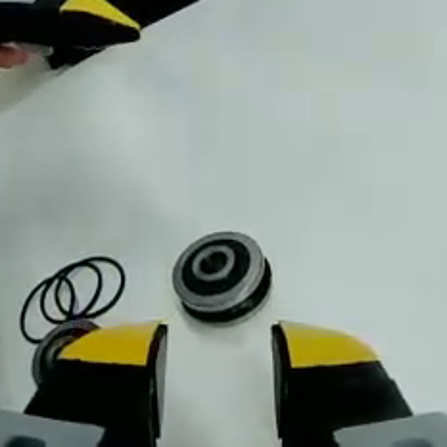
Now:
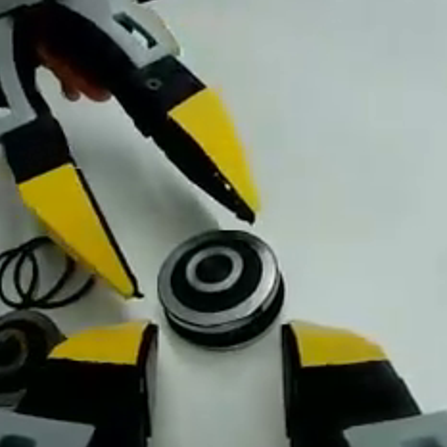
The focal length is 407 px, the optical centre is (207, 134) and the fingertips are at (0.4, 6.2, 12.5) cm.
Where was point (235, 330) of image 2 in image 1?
[236, 306]
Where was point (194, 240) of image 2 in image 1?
[197, 243]
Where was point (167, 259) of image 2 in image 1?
[178, 261]
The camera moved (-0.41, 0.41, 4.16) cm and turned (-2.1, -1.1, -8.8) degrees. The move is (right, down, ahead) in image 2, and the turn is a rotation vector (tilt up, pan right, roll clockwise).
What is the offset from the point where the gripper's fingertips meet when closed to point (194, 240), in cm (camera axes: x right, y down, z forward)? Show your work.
Match in image 1: (197, 243)
Lens distortion: small
With the camera's turn undone = (197, 243) rotated by (2.1, 1.1, 8.8) degrees = (190, 225)
Parallax in y = 225 - 240 = -15 px
Pixels from centre = 225 - 134 = 91 px
Depth = (focal length * move down - pixels from centre * move ahead) / parallax = (407 * 0.41 - 91 * 4.16) / (-15) = (166.87 - 378.56) / (-15) = -211.69 / (-15) = 14.1 cm
Right of the camera = (x - centre x) * depth / focal length = (194 - 207) * 14.1 / 407 = -0.5 cm
Down from the camera = (y - centre y) * depth / focal length = (240 - 134) * 14.1 / 407 = 3.7 cm
Offset = (right, down, depth) - fingertips = (-0.5, 3.7, 14.1) - (0.4, 6.2, 12.5) = (-0.9, -2.5, 1.6) cm
If I closed now, would that point be between the fingertips? no
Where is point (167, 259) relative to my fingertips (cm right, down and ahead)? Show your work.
Match in image 1: (178, 261)
Lens distortion: small
With the camera's turn undone = (178, 261) rotated by (2.1, 1.1, 8.8) degrees = (168, 239)
Parallax in y = 239 - 259 = -20 px
Pixels from centre = 239 - 134 = 105 px
Depth = (focal length * move down - pixels from centre * move ahead) / parallax = (407 * 0.41 - 105 * 4.16) / (-20) = (166.87 - 436.8) / (-20) = -269.93 / (-20) = 13.5 cm
Right of the camera ≈ -1.4 cm
Down from the camera ≈ 4.3 cm
Offset = (right, down, depth) - fingertips = (-1.4, 4.3, 13.5) - (0.4, 6.2, 12.5) = (-1.8, -1.9, 1.0) cm
If I closed now, would that point be between the fingertips? no
